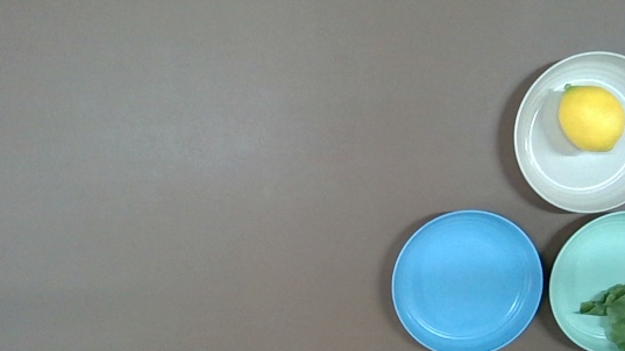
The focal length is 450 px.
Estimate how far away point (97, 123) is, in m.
0.577
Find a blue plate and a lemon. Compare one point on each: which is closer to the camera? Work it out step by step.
Blue plate: at (468, 272), depth ≈ 60.3 cm
Lemon: at (592, 119), depth ≈ 51.3 cm
Comparison: 51.3 < 60.3
Closer to the camera: lemon
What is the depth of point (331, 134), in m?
0.579
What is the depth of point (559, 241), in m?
0.602
